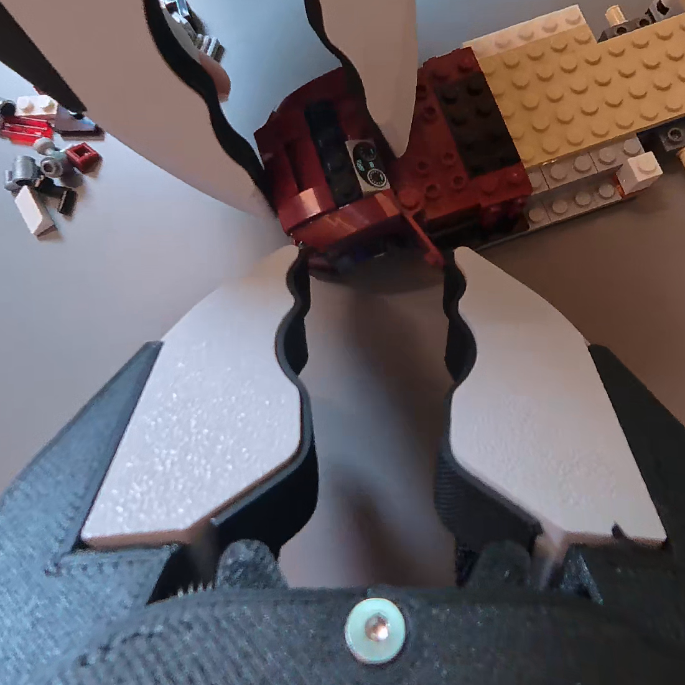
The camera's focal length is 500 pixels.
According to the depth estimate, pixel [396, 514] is 160 mm from the camera.
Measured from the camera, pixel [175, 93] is 108 mm away.
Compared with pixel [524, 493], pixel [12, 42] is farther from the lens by 28 mm.
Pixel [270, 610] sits 55 mm from the camera.
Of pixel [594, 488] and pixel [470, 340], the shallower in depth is pixel [594, 488].
